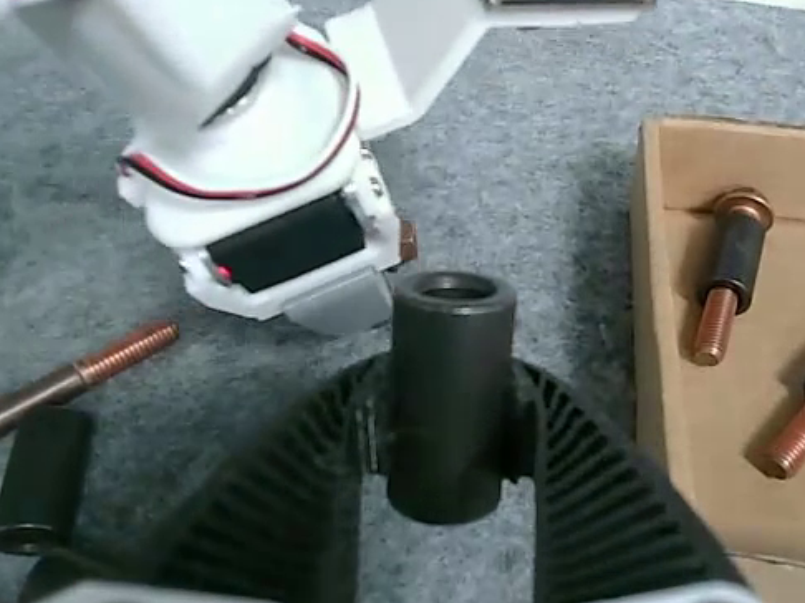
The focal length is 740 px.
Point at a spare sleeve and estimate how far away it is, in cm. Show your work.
Pixel: (42, 484)
Endpoints: (26, 556), (59, 406)
Size in the image = √((59 - 26)² + (556 - 406)²) = 154 px
Physical size ≈ 3.8 cm
Depth = focal length · physical size / size in the image = 740 · 3.8 / 154 = 18.3 cm
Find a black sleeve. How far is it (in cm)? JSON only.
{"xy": [451, 335], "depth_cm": 10.8}
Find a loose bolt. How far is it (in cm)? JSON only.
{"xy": [67, 385], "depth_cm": 21.3}
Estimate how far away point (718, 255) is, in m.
0.25
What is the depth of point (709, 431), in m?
0.22
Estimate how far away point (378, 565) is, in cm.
18.9
